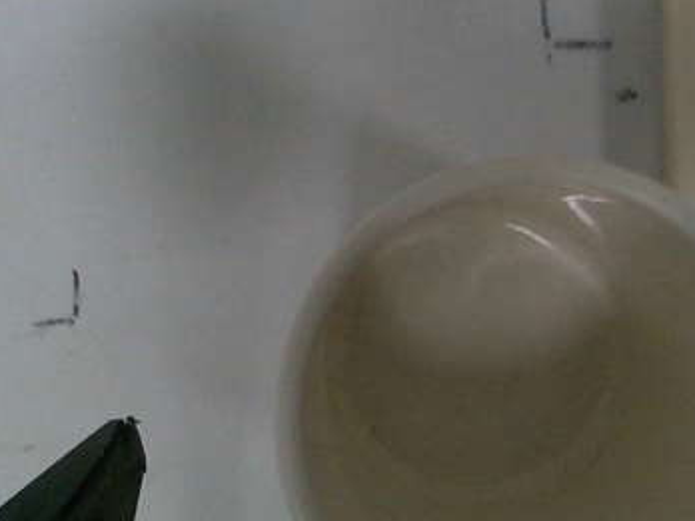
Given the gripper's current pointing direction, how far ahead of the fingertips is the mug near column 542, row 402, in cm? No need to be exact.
9 centimeters
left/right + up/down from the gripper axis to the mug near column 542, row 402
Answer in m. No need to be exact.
0.04 meters right, then 0.08 meters down
